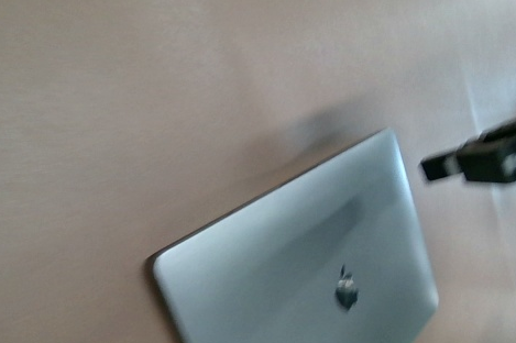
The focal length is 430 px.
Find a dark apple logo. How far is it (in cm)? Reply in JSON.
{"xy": [347, 291], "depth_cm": 37.7}
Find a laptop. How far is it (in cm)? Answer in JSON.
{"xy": [303, 291], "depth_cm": 33.8}
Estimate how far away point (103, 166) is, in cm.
24.3
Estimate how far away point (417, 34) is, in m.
0.512
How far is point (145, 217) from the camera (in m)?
0.258
